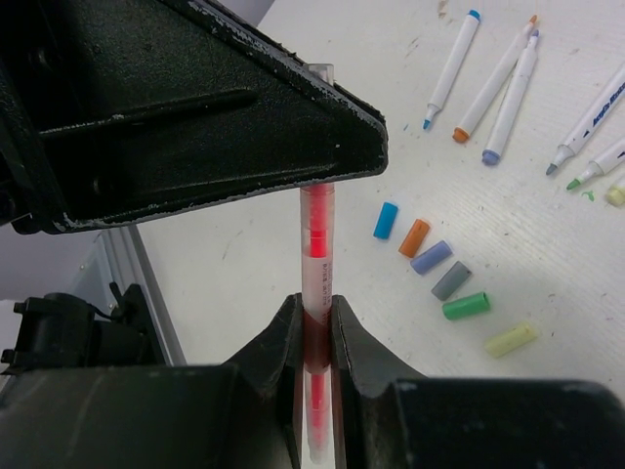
[request] Which is closer to where the photo was taken from, the spot at pixel 19,263 or the spot at pixel 375,272?
[reply] It looks like the spot at pixel 375,272 is nearer.
[request] How much is the distance from the spot at pixel 375,272 to the spot at pixel 154,279, in cm? A rough figure will do.
[reply] About 35 cm.
[request] Which sits closer to the camera, the spot at pixel 310,384 or the spot at pixel 270,210, in this frame?
[reply] The closer one is the spot at pixel 310,384.
